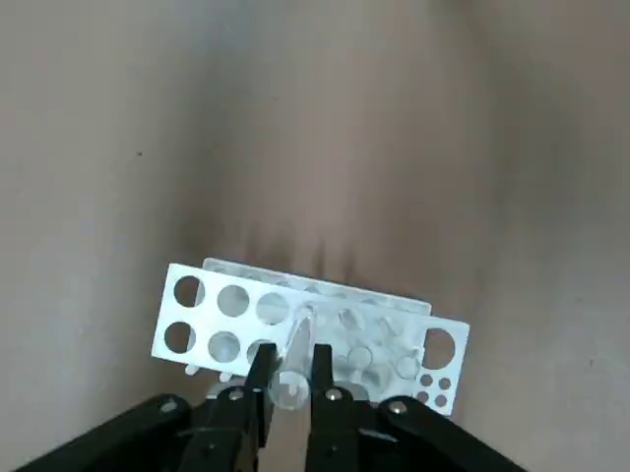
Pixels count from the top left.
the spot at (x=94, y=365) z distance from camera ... 36.9 centimeters
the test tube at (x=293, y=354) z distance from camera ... 15.8 centimeters
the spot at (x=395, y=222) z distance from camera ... 37.3 centimeters
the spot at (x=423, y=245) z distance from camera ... 37.4 centimeters
